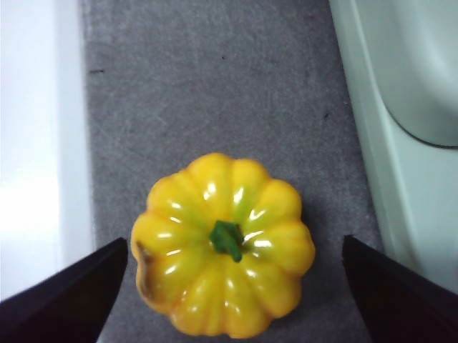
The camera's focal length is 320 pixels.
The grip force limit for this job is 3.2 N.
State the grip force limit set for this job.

The grip force limit is 3.2 N.

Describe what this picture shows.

A shiny yellow toy pumpkin with a green stem sits on a dark grey surface between the dark gripper fingers, with a white strip on the left and a pale green object on the right.

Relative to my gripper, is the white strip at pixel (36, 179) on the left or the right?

Left

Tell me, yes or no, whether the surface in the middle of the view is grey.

Yes, it's grey.

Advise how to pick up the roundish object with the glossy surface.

Close the jaws gently around its widest part, since the shiny surface may slip.

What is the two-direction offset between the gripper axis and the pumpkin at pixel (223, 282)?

Left: 0.005 metres and down: 0.005 metres

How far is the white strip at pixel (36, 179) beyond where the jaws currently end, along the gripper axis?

0.067 metres

